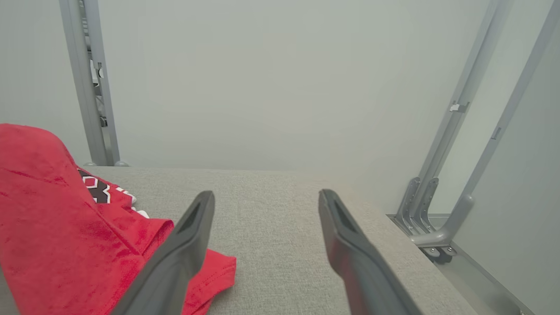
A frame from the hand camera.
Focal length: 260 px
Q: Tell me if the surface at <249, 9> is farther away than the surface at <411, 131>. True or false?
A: False
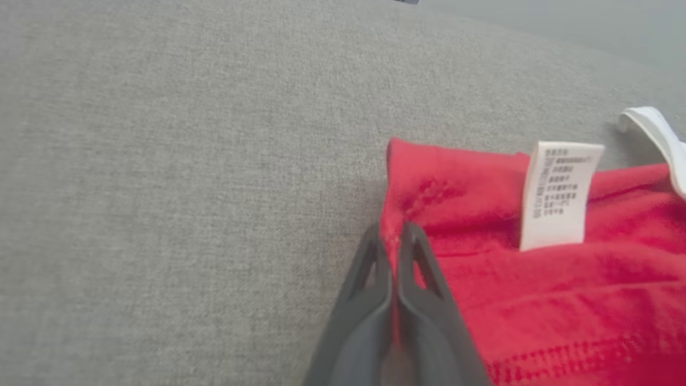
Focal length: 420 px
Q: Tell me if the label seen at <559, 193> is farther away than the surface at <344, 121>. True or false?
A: False
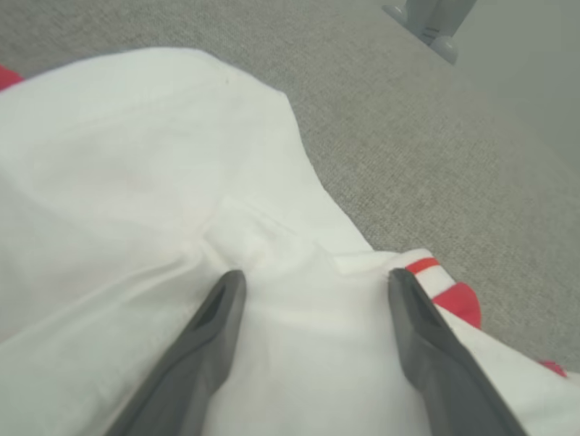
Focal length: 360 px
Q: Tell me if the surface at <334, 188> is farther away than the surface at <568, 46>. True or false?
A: False
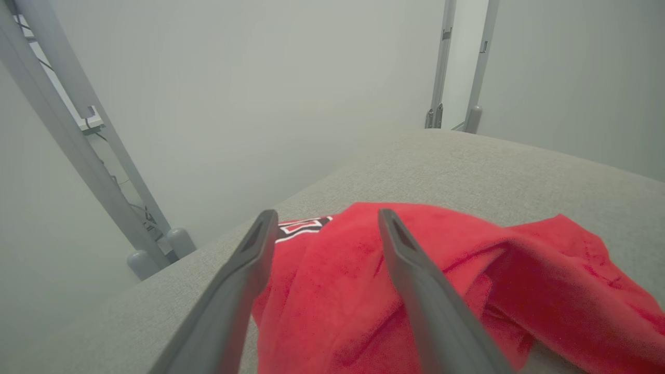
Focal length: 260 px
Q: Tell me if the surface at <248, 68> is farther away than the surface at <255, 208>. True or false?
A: False
